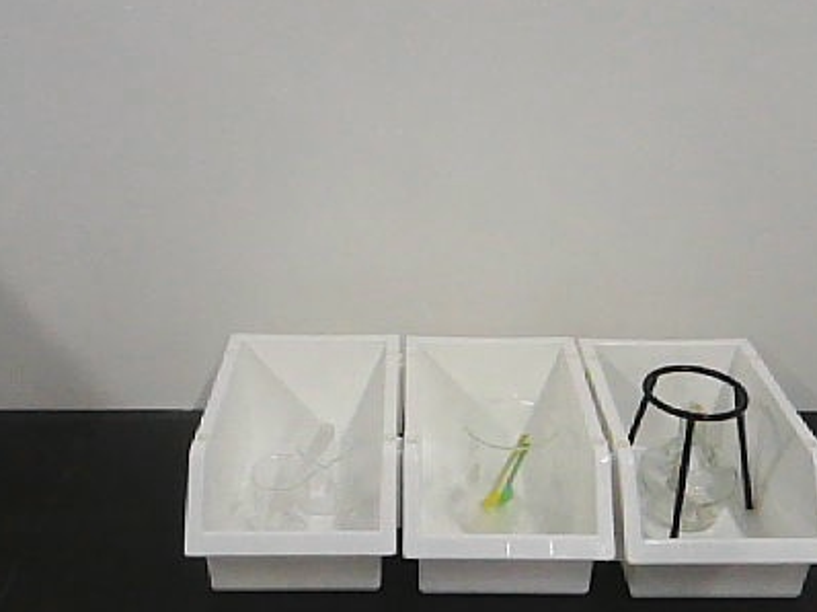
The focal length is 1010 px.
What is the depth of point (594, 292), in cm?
96.1
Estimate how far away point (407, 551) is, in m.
0.739
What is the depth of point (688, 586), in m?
0.766
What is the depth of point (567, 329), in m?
0.978
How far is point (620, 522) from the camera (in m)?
0.738
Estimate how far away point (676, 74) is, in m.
0.884
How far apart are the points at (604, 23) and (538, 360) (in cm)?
29.9
